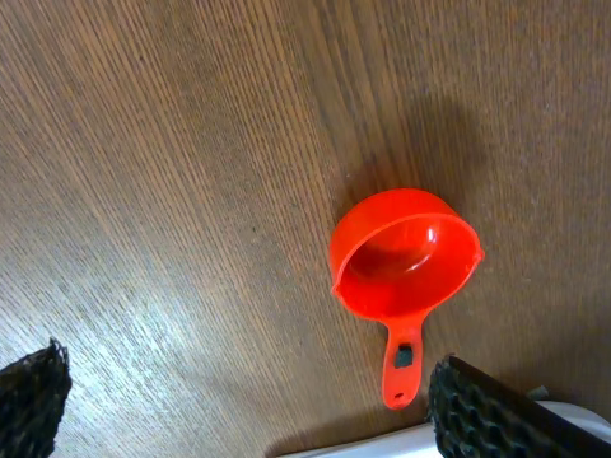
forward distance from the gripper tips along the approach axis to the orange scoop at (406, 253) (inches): 4
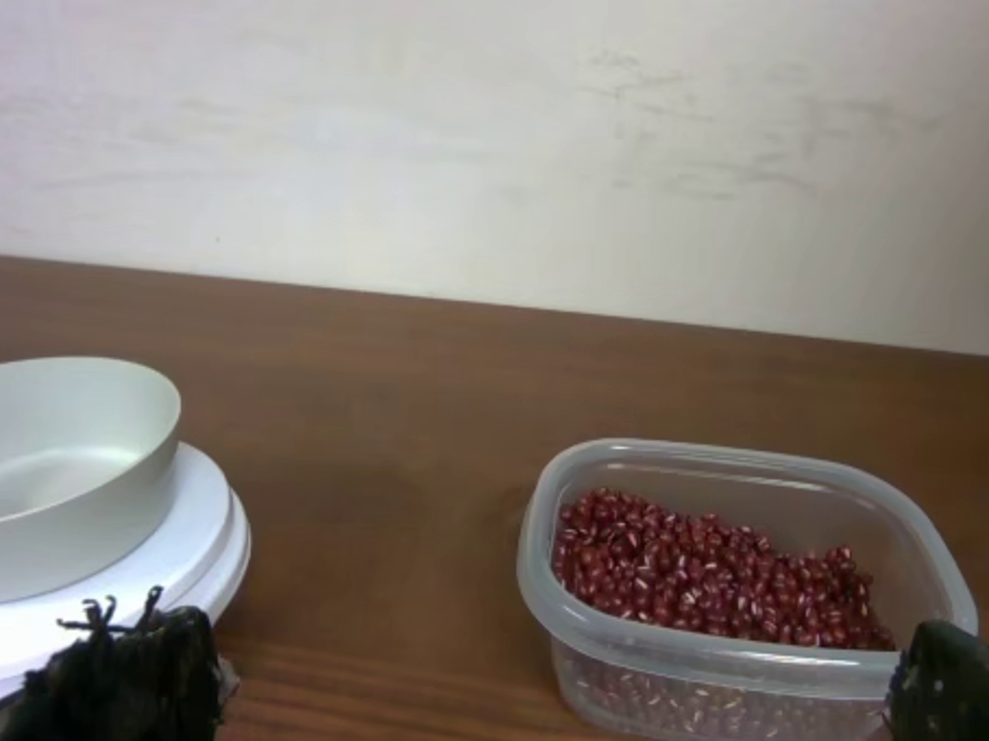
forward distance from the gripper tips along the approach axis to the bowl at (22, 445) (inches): 8
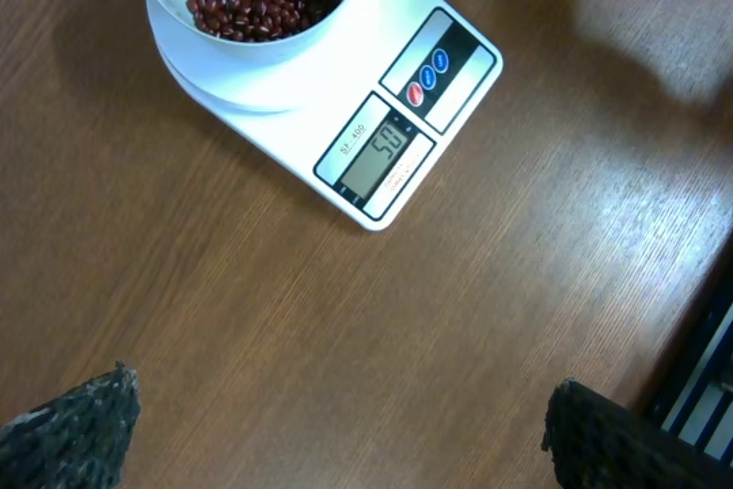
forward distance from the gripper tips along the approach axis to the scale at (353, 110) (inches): 9
